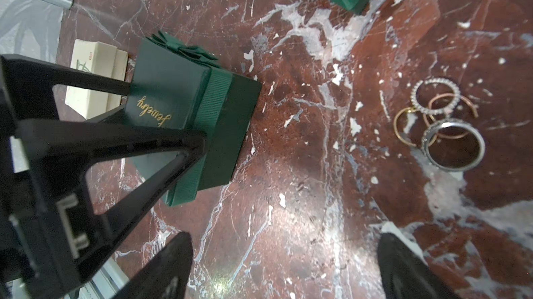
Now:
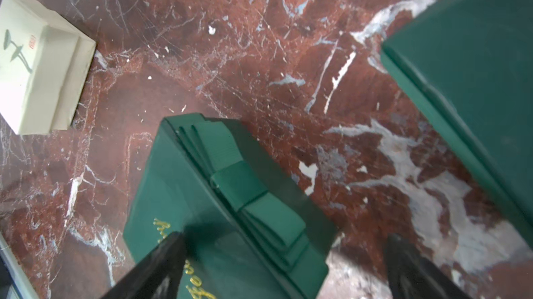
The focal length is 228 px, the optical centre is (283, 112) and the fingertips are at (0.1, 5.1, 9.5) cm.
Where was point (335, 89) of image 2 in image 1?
out of view
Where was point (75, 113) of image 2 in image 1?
[121, 99]
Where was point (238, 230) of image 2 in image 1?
[176, 56]
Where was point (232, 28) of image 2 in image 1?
out of view
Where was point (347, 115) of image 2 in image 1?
[263, 10]
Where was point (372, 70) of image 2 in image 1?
out of view
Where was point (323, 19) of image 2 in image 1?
out of view
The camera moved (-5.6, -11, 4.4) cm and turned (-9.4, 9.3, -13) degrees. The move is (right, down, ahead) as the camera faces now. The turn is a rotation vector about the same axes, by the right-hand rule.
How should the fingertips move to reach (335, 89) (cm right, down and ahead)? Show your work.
In image 1: out of view, so can't triangulate
Depth by eye ≈ 12.1 cm
Right of the camera = (x - centre x) * depth / focal length = (335 - 283) * 12.1 / 228 = 2.8 cm
Down from the camera = (y - centre y) * depth / focal length = (89 - 112) * 12.1 / 228 = -1.2 cm
From the fingertips = (right, down, depth) - fingertips = (2.8, -1.2, 12.1) - (0.1, 5.1, 9.5) = (2.7, -6.3, 2.6) cm
Is that point where the fingertips would close? no
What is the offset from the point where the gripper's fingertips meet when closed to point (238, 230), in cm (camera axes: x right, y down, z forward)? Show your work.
In image 1: (176, 56)
Lens distortion: small
With the camera's turn undone = (176, 56) rotated by (9.4, -9.3, 13) degrees = (141, -25)
Parallax in y = -25 - 230 = -255 px
Pixels from centre = -25 - 112 = -137 px
Depth = (focal length * move down - pixels from centre * move ahead) / parallax = (228 * (-11) - (-137) * 4.4) / (-255) = (-2508 - (-602.8)) / (-255) = -1905.2 / (-255) = 7.5 cm
Right of the camera ≈ -1.5 cm
Down from the camera ≈ 3.6 cm
From the fingertips = (right, down, depth) - fingertips = (-1.5, 3.6, 7.5) - (0.1, 5.1, 9.5) = (-1.6, -1.5, -2.0) cm
Is that point where the fingertips would close? no
